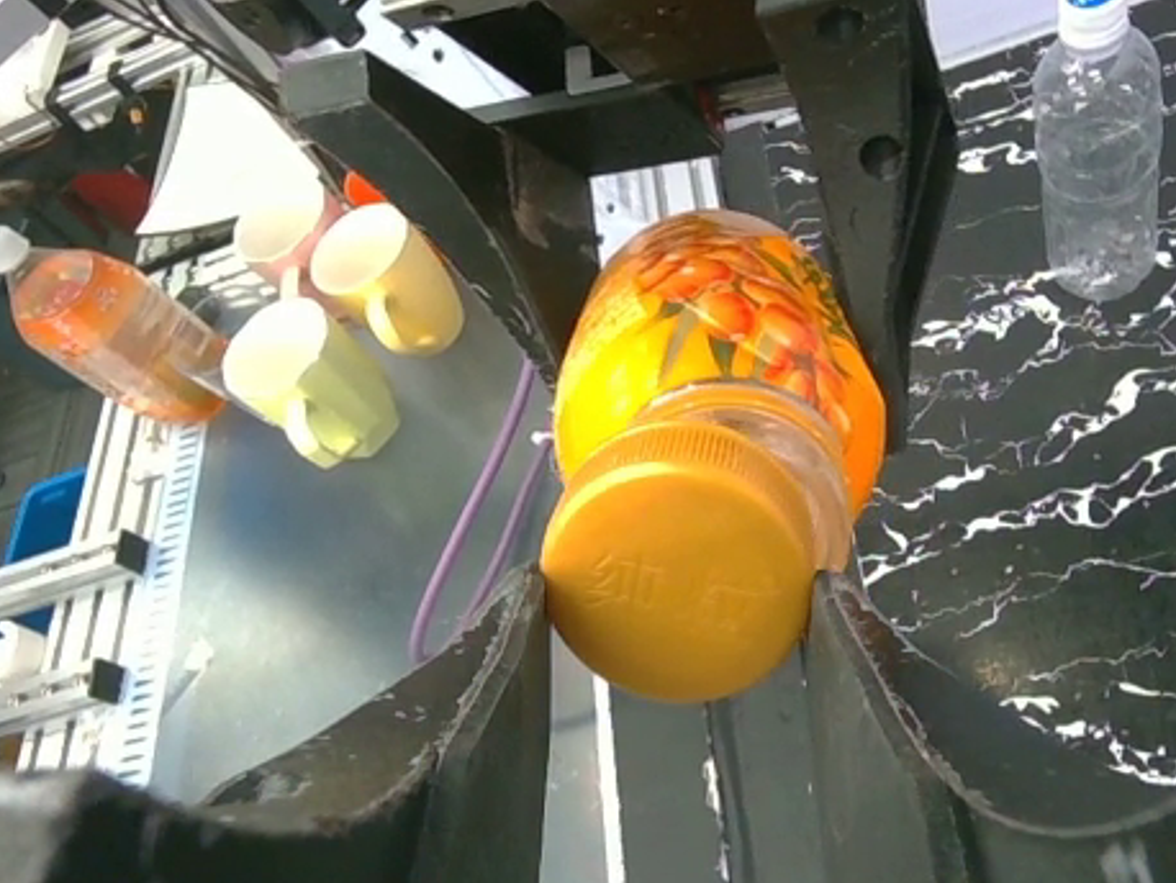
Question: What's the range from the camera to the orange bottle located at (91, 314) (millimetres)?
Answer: 739 millimeters

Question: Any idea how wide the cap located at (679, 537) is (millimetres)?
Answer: 36 millimeters

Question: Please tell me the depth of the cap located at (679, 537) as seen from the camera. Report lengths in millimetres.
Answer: 133 millimeters

